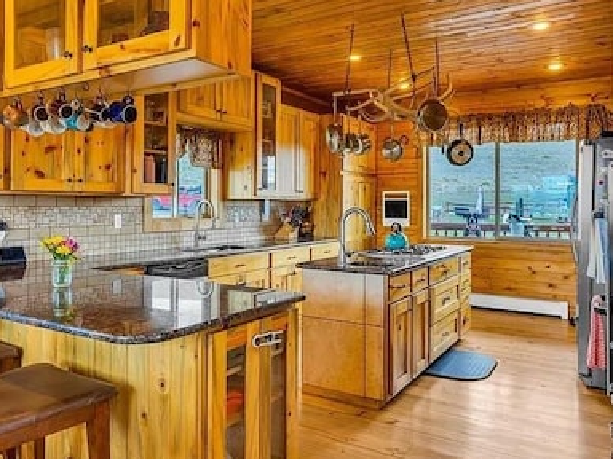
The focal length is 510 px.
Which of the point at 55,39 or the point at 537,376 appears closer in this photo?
the point at 55,39

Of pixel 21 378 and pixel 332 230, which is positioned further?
pixel 332 230

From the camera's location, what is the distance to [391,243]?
433 cm

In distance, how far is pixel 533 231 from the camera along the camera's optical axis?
6.14 meters

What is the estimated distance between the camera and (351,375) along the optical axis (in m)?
3.32

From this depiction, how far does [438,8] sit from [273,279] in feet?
8.59

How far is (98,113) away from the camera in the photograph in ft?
7.58

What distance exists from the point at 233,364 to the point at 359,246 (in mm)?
4668

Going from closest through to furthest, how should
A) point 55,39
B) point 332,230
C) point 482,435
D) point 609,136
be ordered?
point 55,39 < point 482,435 < point 609,136 < point 332,230

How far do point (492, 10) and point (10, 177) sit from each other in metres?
3.32

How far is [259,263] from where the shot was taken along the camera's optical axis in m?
4.48

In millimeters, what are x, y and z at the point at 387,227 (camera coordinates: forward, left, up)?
(6807, -1068, 37)

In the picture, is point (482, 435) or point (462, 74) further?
point (462, 74)

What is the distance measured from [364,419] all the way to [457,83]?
4.14m

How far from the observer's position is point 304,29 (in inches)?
158

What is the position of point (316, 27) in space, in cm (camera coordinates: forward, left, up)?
(399, -8, 159)

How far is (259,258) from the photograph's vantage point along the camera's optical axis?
4.48m

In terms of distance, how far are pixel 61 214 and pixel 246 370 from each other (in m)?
2.26

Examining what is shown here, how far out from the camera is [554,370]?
4.01 metres

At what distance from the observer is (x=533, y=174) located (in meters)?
6.21

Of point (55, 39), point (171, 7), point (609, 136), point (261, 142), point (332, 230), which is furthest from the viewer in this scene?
point (332, 230)

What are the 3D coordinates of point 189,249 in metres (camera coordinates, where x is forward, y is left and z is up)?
(4.43, 1.01, -0.17)

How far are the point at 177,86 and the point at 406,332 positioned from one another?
2201 mm
